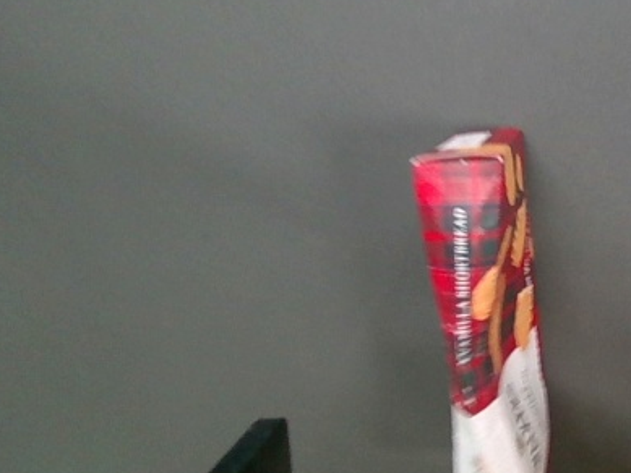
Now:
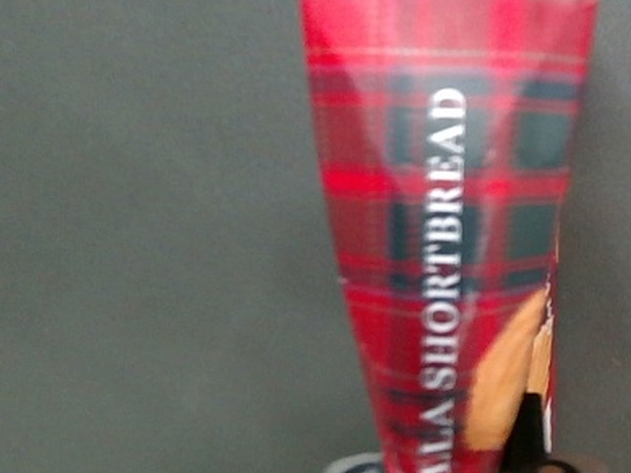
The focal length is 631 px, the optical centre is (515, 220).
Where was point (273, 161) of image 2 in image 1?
[389, 222]
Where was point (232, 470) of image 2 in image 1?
[377, 384]
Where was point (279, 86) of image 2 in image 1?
[390, 187]
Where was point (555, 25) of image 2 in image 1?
[503, 188]
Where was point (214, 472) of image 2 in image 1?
[368, 386]
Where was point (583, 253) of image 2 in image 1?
[545, 252]
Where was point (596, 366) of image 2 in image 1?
[559, 309]
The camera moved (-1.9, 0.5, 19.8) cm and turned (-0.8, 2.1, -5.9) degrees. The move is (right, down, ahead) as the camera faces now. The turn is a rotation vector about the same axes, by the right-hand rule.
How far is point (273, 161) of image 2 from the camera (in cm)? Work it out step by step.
In image 1: (389, 222)
Lens distortion: small
Corrected for the turn = (389, 222) rotated by (0.8, -2.1, 5.9) degrees = (366, 199)
Parallax in x = 366 − 273 = 93 px
Pixels from centre = 366 − 515 = -149 px
Depth = (focal length × move right − pixels from centre × move ahead) ÷ parallax = (631 × (-1.9) − (-149) × 19.8) ÷ 93 = (-1198.9 − (-2950.2)) ÷ 93 = 1751.3 ÷ 93 = 18.8 cm
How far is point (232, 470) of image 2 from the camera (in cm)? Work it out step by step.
In image 1: (377, 384)
Lens distortion: small
Corrected for the turn = (377, 384) rotated by (0.8, -2.1, 5.9) degrees = (337, 360)
Parallax in y = 360 − 470 = -110 px
Pixels from centre = 360 − 220 = 140 px
Depth = (focal length × move down − pixels from centre × move ahead) ÷ parallax = (631 × 0.5 − 140 × 19.8) ÷ (-110) = (315.5 − 2772) ÷ (-110) = -2456.5 ÷ (-110) = 22.3 cm
